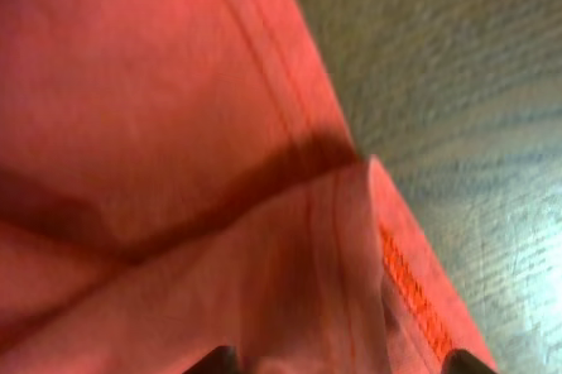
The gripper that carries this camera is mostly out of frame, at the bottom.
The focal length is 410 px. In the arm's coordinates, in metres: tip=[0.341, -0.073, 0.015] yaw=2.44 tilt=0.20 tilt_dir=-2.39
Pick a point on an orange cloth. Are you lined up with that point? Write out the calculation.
Orange cloth: at (173, 224)
Going straight down, the gripper lands at: (338, 342)
Offset right in the picture: about -0.045 m
Offset up in the picture: about 0.029 m
Picture right, in the arm's axes = (cos(yaw), sin(yaw)) = (cos(2.44), sin(2.44)) = (-0.764, 0.645)
Picture up, in the arm's axes = (-sin(yaw), cos(yaw)) = (-0.645, -0.764)
Move = offset right * picture right + offset up * picture up = -0.045 * (-0.764, 0.645) + 0.029 * (-0.645, -0.764) = (0.016, -0.051) m
New position = tip + move = (0.341, -0.073) + (0.016, -0.051) = (0.357, -0.124) m
Distance to move = sqrt(0.016^2 + (-0.051)^2) = 0.053 m
Lined up (within 0.02 m)? 0.053 >= 0.02, so no
